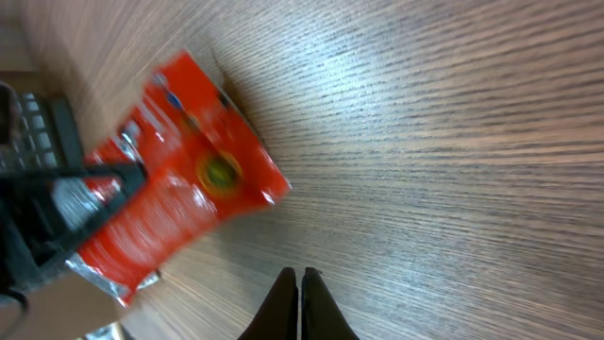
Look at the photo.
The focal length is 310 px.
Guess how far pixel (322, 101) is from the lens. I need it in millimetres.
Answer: 149 mm
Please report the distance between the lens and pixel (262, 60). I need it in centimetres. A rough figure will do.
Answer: 17 cm
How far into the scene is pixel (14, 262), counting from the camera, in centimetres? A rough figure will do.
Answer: 17 cm
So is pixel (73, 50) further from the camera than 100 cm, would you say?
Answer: no
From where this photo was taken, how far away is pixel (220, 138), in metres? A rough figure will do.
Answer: 0.18 m
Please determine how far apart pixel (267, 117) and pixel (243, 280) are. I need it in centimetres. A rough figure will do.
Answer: 15 cm
